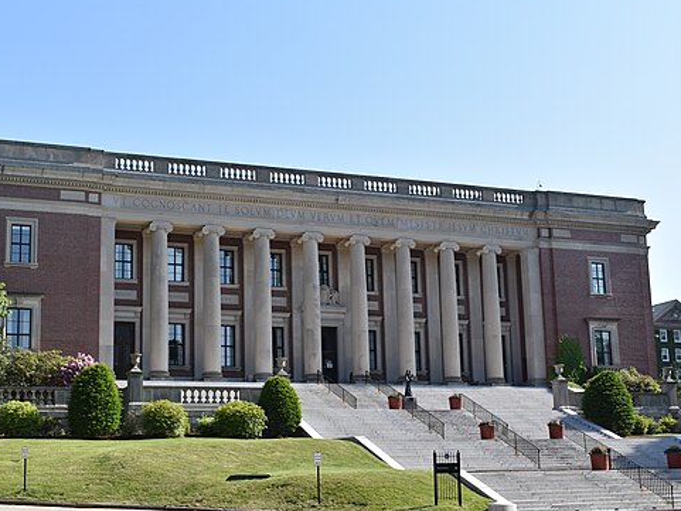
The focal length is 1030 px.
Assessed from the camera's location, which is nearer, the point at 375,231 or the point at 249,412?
the point at 249,412

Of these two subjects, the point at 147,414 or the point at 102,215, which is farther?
the point at 102,215

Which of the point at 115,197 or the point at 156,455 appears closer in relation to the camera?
the point at 156,455

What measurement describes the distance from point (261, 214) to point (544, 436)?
18825 millimetres

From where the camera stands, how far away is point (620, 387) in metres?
45.0

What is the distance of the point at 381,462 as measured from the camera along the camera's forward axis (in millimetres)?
33540

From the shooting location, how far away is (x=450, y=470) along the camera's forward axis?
89.2 ft

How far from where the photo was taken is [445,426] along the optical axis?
134 feet

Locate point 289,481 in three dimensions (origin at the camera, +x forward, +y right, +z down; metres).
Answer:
(27.57, -1.36, 6.05)

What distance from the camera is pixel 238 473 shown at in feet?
97.7

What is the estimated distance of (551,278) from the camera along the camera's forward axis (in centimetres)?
5876

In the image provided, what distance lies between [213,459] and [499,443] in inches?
496

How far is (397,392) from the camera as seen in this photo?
150 ft

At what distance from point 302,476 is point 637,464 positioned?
14886mm

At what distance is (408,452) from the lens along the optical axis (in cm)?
3647

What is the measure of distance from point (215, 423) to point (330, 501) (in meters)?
12.3

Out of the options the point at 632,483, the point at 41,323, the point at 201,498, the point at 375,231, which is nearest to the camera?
the point at 201,498

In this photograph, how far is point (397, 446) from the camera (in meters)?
37.0

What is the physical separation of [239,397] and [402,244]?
58.4 feet

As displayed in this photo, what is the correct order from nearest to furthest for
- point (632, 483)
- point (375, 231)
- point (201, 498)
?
point (201, 498), point (632, 483), point (375, 231)

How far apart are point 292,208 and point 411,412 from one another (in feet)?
49.9

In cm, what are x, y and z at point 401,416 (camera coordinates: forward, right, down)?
(4238, 249, 661)

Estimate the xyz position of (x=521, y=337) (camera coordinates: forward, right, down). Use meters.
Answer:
(59.41, 10.37, 4.70)
